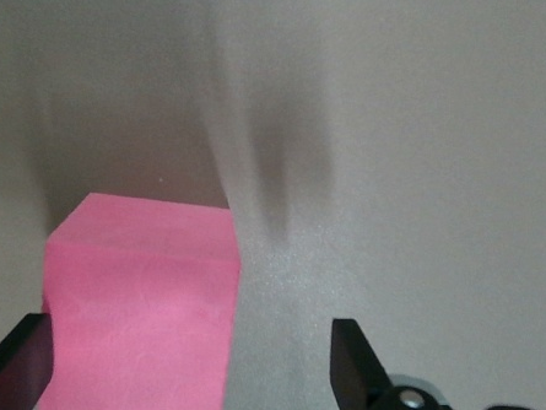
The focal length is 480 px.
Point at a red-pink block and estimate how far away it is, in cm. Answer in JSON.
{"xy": [142, 309], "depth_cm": 14.4}
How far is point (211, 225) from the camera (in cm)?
17.5
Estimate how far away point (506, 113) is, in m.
0.195
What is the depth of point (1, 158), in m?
0.194
